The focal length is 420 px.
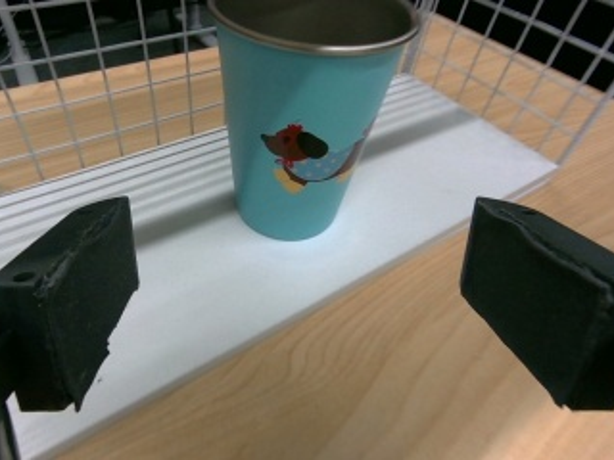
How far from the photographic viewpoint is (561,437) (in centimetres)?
19.8

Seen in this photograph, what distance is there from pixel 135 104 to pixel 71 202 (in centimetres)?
13.3

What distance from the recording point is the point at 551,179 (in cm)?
33.4

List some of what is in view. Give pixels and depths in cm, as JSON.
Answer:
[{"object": "teal cup", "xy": [306, 115], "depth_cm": 16.6}]

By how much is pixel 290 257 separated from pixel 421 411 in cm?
9.8

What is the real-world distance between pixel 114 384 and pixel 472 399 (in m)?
0.17

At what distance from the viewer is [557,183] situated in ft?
1.09

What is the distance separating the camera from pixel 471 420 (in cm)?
19.7

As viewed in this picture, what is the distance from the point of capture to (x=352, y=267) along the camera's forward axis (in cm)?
23.1

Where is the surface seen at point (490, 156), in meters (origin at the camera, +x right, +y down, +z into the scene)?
(0.138, -0.056, 0.328)

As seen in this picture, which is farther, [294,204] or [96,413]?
[294,204]

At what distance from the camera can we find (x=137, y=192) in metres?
0.25

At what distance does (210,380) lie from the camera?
18.9 cm

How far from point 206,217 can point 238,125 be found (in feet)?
0.25

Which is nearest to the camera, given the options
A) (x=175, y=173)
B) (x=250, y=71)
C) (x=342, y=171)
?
(x=250, y=71)

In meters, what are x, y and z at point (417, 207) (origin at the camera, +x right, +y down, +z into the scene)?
(0.069, -0.014, 0.272)

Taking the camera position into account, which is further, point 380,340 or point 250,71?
point 380,340

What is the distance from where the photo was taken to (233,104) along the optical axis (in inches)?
7.07
